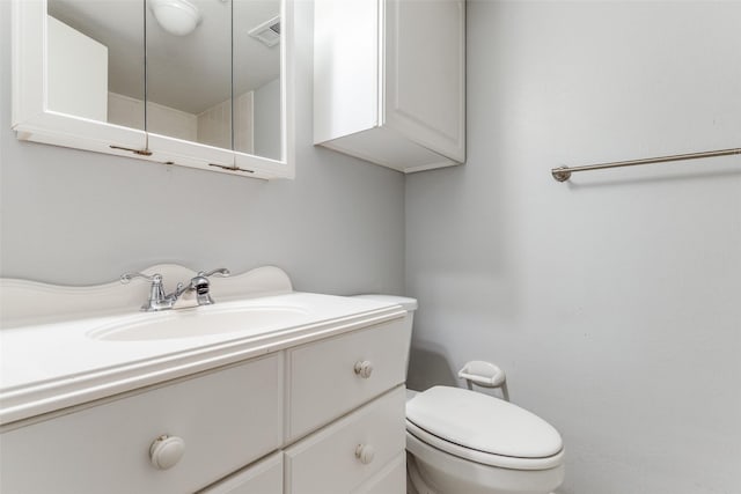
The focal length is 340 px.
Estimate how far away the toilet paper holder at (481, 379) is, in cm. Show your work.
Edge pixels: (458, 371), (508, 387)
Physical size ≈ 21.5 cm
Size in pixels = √((508 - 458)² + (387 - 371)²) = 52 px
Distance = focal length · physical size / size in pixels = 340 · 21.5 / 52 = 140.6 cm
